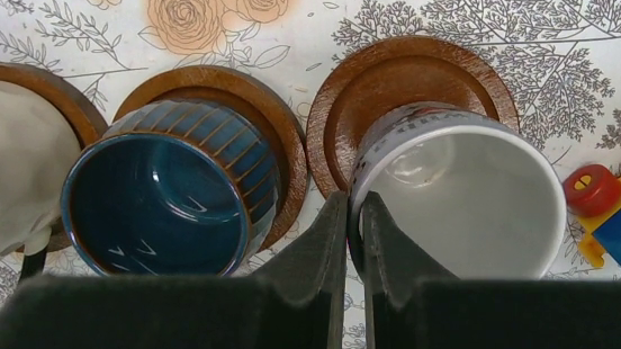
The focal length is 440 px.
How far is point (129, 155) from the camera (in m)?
0.206
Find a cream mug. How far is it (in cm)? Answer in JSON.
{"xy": [38, 141], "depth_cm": 20.7}
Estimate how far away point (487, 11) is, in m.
0.218
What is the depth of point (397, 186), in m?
0.198
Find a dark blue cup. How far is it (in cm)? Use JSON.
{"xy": [173, 194], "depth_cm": 23.8}
